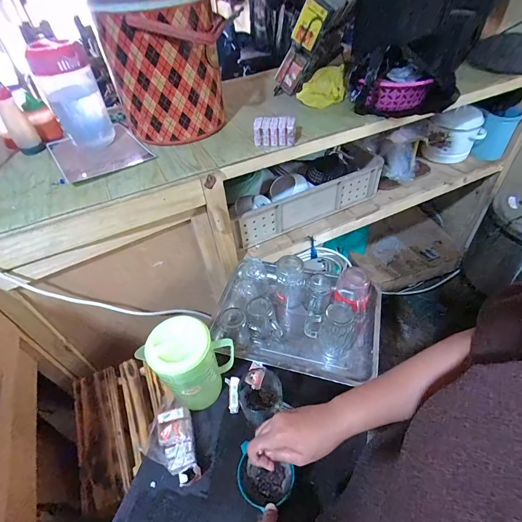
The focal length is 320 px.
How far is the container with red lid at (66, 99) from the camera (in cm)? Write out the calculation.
Endpoints: (48, 39), (90, 147)
True size: about 29.9 cm
Apparent size = sqrt((90 - 48)^2 + (147 - 39)^2) = 116 px
Distance = focal length * true size / apparent size = 320 * 29.9 / 116 = 82.5 cm
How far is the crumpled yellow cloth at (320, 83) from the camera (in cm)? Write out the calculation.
Endpoints: (295, 95), (345, 94)
True size: about 15.3 cm
Apparent size = sqrt((345 - 295)^2 + (95 - 94)^2) = 50 px
Distance = focal length * true size / apparent size = 320 * 15.3 / 50 = 97.9 cm
